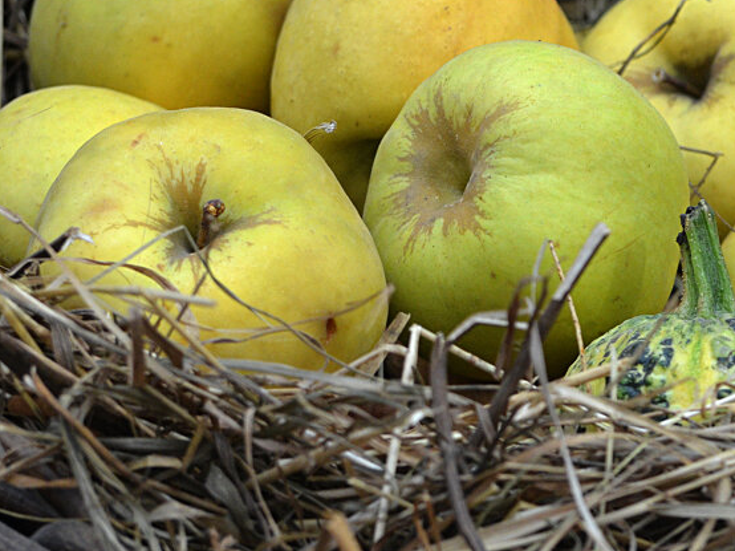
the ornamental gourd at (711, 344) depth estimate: 403 millimetres
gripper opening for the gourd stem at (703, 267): 10 millimetres
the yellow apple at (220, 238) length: 80 millimetres
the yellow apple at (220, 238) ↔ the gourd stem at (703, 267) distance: 114 millimetres
